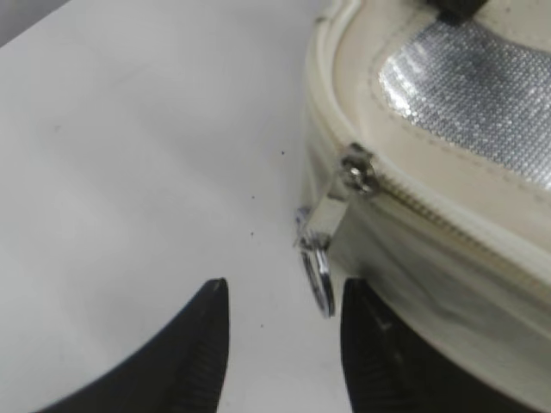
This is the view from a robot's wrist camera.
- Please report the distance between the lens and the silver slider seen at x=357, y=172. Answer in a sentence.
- It's roughly 9.3cm from the lens.
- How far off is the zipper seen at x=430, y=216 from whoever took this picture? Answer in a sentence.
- The zipper seen at x=430, y=216 sits about 8.6cm away.
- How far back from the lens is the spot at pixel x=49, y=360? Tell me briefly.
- 21.4cm from the camera.
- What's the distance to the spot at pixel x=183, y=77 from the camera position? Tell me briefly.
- Roughly 29.1cm.
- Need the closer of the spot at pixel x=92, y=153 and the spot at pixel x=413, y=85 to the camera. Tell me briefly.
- the spot at pixel x=413, y=85
